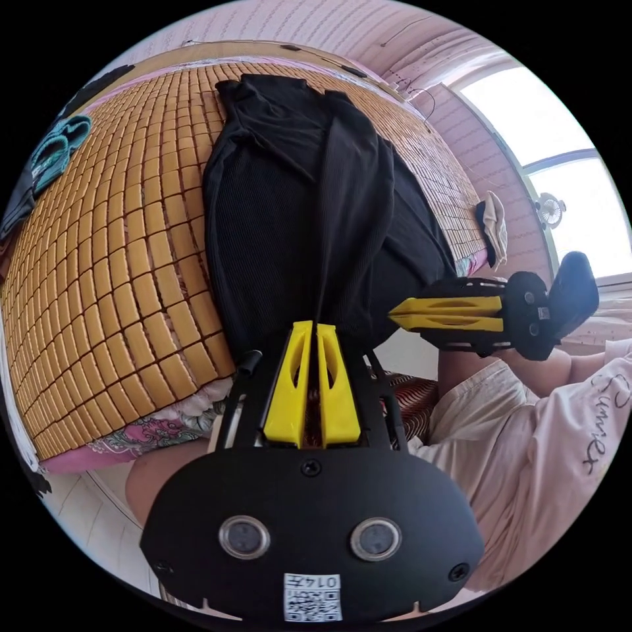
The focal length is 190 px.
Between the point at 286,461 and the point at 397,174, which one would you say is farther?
the point at 397,174

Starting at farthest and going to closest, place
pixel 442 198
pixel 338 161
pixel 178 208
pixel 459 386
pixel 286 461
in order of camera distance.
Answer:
1. pixel 442 198
2. pixel 459 386
3. pixel 338 161
4. pixel 178 208
5. pixel 286 461

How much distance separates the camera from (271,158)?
16.1cm

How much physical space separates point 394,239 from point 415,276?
0.203 feet

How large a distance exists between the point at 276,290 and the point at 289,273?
0.021 m

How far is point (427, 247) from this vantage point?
0.264 meters

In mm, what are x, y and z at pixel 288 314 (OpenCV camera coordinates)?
(-28, -7, 167)

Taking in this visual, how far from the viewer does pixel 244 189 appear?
14.9cm

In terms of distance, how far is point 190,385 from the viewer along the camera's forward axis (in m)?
0.127

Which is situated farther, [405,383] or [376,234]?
[405,383]

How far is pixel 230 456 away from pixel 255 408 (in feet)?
0.074

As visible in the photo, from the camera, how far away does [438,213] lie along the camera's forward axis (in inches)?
12.78

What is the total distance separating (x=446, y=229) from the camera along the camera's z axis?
33.2 cm

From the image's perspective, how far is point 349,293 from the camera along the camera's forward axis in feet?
0.601

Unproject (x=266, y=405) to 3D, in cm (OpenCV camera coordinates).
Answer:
(-2.1, 3.3, 6.8)

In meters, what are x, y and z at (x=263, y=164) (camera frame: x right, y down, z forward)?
(-0.063, -0.178, 0.157)

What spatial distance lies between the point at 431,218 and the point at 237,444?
42.6 centimetres

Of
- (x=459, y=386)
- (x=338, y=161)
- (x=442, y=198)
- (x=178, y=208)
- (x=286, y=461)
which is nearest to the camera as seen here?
(x=286, y=461)

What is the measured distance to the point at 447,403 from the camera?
0.260m

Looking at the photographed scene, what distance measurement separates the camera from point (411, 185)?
0.910 ft

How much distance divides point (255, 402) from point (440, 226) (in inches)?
16.67

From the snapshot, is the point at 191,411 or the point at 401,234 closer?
the point at 191,411

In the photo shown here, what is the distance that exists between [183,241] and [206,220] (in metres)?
0.029
